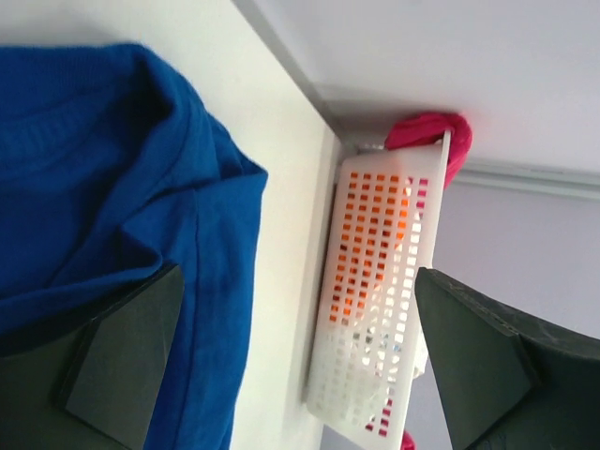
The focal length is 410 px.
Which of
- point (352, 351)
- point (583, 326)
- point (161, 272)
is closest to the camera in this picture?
point (161, 272)

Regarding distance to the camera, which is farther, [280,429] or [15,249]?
[280,429]

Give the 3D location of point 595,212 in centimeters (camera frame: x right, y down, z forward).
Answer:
(42.1, -1.8, 56.5)

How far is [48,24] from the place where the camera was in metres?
0.108

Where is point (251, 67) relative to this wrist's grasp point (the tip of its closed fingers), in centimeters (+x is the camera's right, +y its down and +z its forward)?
(-2.4, -10.2, 6.6)

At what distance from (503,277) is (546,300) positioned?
65 millimetres

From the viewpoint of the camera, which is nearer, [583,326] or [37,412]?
[37,412]

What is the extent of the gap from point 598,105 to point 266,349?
307mm

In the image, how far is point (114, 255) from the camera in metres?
0.125

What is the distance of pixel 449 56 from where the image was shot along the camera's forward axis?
265 mm

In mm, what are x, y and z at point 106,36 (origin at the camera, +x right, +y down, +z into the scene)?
(-60, -59, 126)

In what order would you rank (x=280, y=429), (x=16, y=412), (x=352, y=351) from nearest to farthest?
(x=16, y=412) < (x=280, y=429) < (x=352, y=351)

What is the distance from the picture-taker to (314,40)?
0.275 metres

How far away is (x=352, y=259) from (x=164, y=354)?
295mm

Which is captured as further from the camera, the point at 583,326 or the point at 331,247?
the point at 583,326

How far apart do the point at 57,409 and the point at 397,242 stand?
342 millimetres

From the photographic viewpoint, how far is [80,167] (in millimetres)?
114

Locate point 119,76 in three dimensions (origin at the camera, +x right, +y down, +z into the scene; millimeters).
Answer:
(-54, -45, 122)

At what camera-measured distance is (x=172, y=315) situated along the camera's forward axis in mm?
139

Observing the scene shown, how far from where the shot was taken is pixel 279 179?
271mm

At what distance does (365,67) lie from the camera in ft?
1.006

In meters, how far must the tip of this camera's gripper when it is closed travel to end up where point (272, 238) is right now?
0.125

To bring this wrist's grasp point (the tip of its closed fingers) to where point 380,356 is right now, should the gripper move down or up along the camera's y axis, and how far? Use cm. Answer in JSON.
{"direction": "down", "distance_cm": 10.9}

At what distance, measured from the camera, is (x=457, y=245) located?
617 millimetres

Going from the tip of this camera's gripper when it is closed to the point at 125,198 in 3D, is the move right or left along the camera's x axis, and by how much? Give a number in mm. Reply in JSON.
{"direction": "left", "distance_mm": 52}

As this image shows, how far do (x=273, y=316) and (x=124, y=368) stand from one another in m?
0.199

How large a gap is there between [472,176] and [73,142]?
59.7 cm
